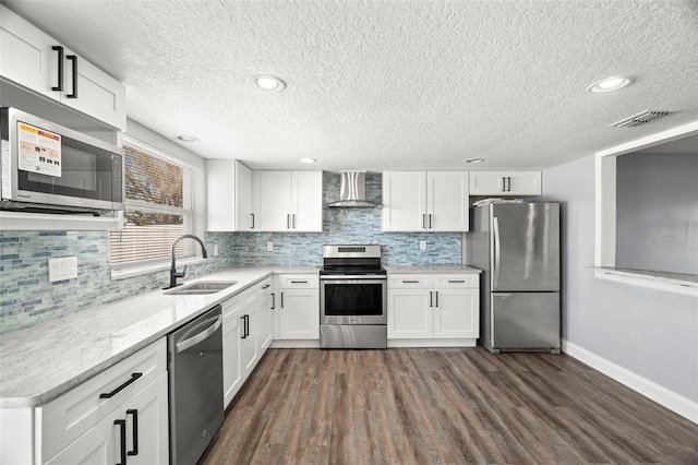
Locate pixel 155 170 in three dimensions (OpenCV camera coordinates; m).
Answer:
(-1.67, -0.53, 2.56)

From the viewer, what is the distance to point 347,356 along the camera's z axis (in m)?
3.28

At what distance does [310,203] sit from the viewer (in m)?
3.79

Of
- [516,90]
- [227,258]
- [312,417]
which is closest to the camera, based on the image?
[516,90]

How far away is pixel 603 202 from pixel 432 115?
2205 mm

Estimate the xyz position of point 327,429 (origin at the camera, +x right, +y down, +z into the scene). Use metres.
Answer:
(-0.15, 1.36, 2.05)

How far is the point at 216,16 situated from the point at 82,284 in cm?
166

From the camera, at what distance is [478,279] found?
3533mm

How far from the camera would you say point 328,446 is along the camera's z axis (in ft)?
6.18

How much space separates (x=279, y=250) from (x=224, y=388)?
213 centimetres

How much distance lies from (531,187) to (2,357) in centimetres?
462

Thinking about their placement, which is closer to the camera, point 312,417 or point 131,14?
point 131,14

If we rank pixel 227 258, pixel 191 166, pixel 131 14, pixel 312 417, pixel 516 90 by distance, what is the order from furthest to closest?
pixel 227 258 > pixel 191 166 > pixel 312 417 > pixel 516 90 > pixel 131 14

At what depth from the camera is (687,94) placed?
1704mm

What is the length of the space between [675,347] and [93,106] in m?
4.10

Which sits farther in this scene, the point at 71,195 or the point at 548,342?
the point at 548,342

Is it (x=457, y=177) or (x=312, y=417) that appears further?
(x=457, y=177)

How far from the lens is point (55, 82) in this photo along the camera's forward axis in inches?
47.1

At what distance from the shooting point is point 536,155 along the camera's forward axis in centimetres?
305

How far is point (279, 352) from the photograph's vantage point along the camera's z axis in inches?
135

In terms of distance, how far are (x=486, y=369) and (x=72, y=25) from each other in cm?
374

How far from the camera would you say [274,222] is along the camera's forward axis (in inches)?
149

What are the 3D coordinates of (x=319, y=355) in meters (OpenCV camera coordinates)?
(-0.34, 1.37, 3.31)
